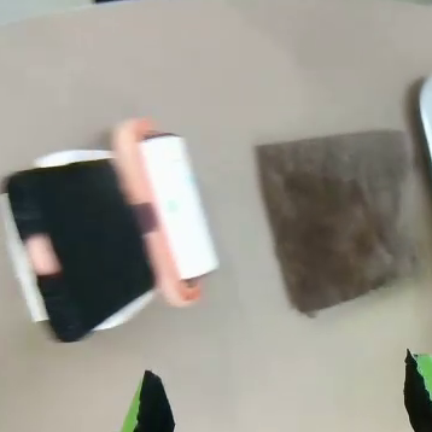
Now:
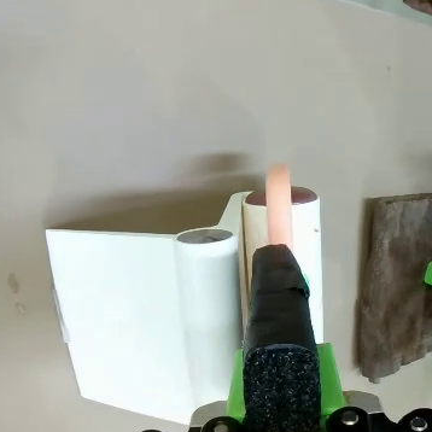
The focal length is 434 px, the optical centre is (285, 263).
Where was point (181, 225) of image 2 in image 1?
hidden
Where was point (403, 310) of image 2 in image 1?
[329, 246]
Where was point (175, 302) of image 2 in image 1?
hidden
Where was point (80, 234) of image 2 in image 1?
hidden
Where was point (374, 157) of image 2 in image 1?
[257, 111]
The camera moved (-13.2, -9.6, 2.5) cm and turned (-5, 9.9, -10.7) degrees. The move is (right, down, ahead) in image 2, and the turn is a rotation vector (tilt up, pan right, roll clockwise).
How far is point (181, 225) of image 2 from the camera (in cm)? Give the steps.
In image 1: hidden, so can't triangulate
Estimated depth: about 25.2 cm
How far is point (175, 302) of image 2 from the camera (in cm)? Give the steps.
In image 1: hidden, so can't triangulate
Estimated depth: about 18.9 cm
